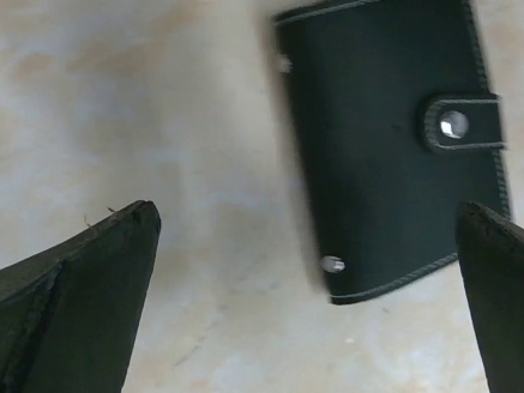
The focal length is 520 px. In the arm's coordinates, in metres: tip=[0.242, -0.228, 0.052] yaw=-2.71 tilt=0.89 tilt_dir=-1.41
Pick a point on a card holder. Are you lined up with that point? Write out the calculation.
Card holder: pixel (392, 101)
Going straight down, the gripper lands at: (269, 198)
Offset right in the image ≈ 0.040 m
Offset up in the image ≈ 0.035 m
Image right, in the arm's axes = (cos(yaw), sin(yaw)) = (cos(-2.71), sin(-2.71)) = (-0.908, -0.418)
Image up, in the arm's axes = (-sin(yaw), cos(yaw)) = (0.418, -0.908)
Move = offset right · image right + offset up · image up = 0.040 · (-0.908, -0.418) + 0.035 · (0.418, -0.908) = (-0.022, -0.049) m
Target = tip + move = (0.242, -0.228) + (-0.022, -0.049) = (0.220, -0.277) m
Distance to move = √((-0.022)² + (-0.049)²) = 0.054 m
Lined up (within 0.02 m)? 0.054 ≥ 0.02, so no
